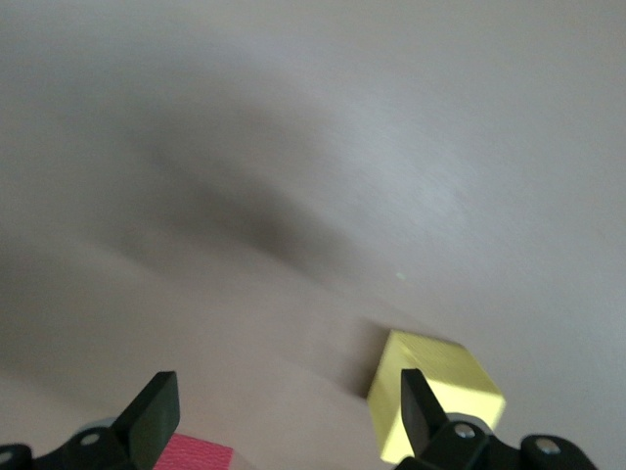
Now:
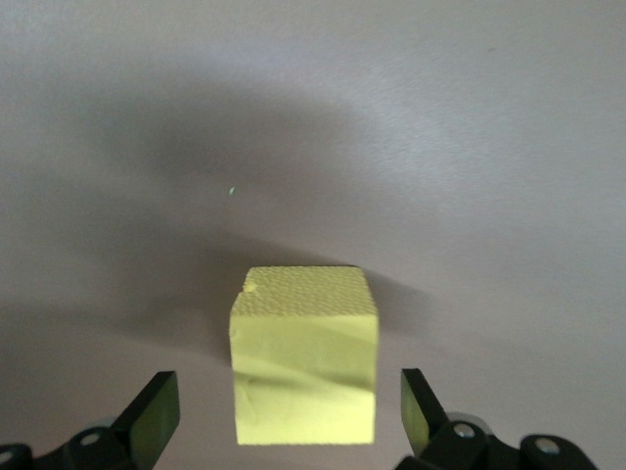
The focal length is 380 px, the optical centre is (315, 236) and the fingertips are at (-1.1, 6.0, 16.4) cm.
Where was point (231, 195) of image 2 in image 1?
[399, 278]
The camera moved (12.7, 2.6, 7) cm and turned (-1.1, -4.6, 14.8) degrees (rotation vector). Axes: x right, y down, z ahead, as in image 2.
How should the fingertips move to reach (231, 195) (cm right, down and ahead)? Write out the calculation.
Match in image 1: (399, 278)
Lens distortion: small
With the camera's turn undone = (399, 278) rotated by (1.1, 4.6, -14.8) degrees = (438, 244)
Disparity in x = 438 − 231 = 207 px
Pixels from centre = 438 − 315 = 123 px
Depth = (focal length × move right − pixels from centre × move ahead) ÷ disparity = (380 × 12.7 − 123 × 7) ÷ 207 = (4826 − 861) ÷ 207 = 3965 ÷ 207 = 19.2 cm
Right of the camera = (x − centre x) × depth ÷ focal length = (231 − 315) × 19.2 ÷ 380 = -4.2 cm
Down from the camera = (y − centre y) × depth ÷ focal length = (195 − 236) × 19.2 ÷ 380 = -2.1 cm
Offset = (right, down, depth) − fingertips = (-4.2, -2.1, 19.2) − (-1.1, 6.0, 16.4) = (-3.1, -8.1, 2.8) cm
Would the fingertips close on that exact spot? no
